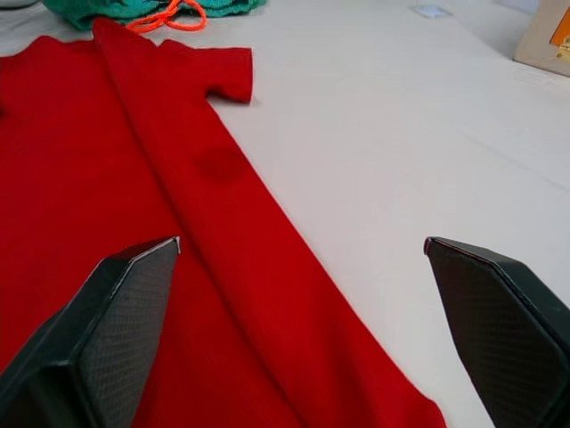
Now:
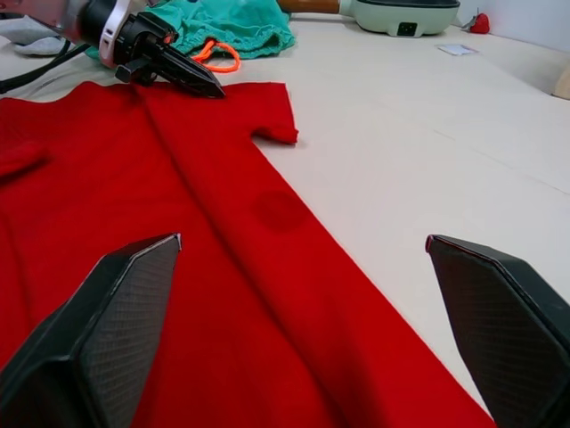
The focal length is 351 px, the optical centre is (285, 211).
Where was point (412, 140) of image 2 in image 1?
[365, 101]
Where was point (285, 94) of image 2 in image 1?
[248, 52]
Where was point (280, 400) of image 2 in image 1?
[196, 326]
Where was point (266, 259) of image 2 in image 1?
[202, 208]
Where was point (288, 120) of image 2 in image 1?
[246, 77]
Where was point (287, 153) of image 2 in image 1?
[240, 112]
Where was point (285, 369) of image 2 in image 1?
[205, 301]
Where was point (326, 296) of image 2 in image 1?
[252, 240]
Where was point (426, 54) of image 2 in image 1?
[399, 16]
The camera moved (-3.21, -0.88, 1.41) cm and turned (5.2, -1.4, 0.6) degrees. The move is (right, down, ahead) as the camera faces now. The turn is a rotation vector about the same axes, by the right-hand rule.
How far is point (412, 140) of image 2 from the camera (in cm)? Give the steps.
Match in image 1: (365, 101)
Lens distortion: small
With the camera's turn undone = (365, 101) rotated by (-5.2, 1.4, -0.6) degrees = (371, 134)
Disparity in x = 371 − 412 = -41 px
Pixels from centre = 371 − 285 = 86 px
Depth = (focal length × move right − pixels from centre × move ahead) / disparity = (351 × (-3.21) − 86 × 1.41) / (-41) = (-1126.71 − 121.26) / (-41) = -1247.97 / (-41) = 30.4 cm
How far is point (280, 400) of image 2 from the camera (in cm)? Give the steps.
Match in image 1: (196, 326)
Lens distortion: small
With the camera's turn undone = (196, 326) rotated by (-5.2, 1.4, -0.6) degrees = (204, 363)
Disparity in x = 204 − 280 = -76 px
Pixels from centre = 204 − 285 = -81 px
Depth = (focal length × move right − pixels from centre × move ahead) / disparity = (351 × (-3.21) − (-81) × 1.41) / (-76) = (-1126.71 − (-114.21)) / (-76) = -1012.5 / (-76) = 13.3 cm
